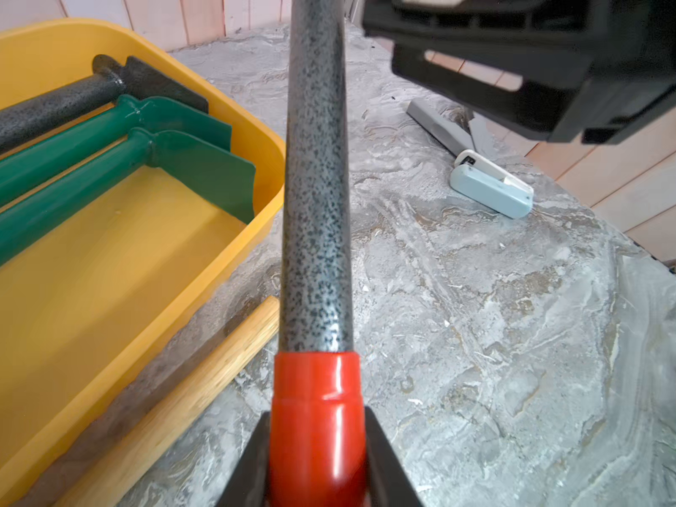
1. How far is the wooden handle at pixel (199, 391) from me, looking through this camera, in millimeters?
177 mm
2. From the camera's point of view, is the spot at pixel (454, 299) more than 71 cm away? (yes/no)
no
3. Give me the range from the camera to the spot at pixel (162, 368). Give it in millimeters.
192 mm
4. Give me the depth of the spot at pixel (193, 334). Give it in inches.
8 in
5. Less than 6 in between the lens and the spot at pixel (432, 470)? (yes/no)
no
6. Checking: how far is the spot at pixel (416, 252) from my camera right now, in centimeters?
31 cm
